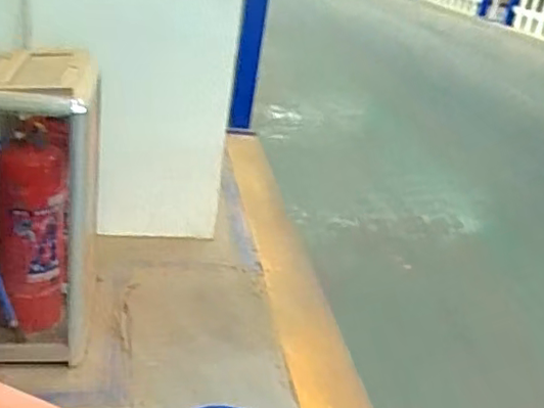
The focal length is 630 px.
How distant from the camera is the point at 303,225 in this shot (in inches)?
85.14

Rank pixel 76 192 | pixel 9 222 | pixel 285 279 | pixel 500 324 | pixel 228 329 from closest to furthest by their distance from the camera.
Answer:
pixel 9 222 < pixel 76 192 < pixel 228 329 < pixel 285 279 < pixel 500 324

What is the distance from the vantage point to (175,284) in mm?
1692

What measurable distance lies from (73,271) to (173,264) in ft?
0.98

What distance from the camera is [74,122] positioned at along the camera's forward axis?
1313 mm

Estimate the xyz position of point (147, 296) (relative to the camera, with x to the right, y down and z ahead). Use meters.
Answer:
(-0.328, 0.241, 1.662)

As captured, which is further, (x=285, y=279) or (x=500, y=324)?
(x=500, y=324)

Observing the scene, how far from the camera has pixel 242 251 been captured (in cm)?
191.4

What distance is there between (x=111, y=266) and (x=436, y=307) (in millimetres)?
1090

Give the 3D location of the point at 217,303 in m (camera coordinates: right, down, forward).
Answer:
(-0.146, 0.262, 1.678)

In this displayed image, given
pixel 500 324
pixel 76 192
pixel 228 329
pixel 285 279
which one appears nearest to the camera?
pixel 76 192

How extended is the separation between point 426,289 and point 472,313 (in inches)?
6.70

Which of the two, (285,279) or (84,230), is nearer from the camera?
(84,230)

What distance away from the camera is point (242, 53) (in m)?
2.48

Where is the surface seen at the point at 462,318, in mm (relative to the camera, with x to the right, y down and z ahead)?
(639, 383, 2144)

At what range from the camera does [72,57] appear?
1.36 meters

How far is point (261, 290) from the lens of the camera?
1.71 m

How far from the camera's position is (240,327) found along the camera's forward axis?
1.64m

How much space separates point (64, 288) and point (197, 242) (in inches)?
19.82

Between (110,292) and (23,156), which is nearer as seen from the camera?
(23,156)

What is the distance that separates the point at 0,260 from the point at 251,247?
82.7 centimetres

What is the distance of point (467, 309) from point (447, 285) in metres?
0.11

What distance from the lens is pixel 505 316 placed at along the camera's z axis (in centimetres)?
214.8
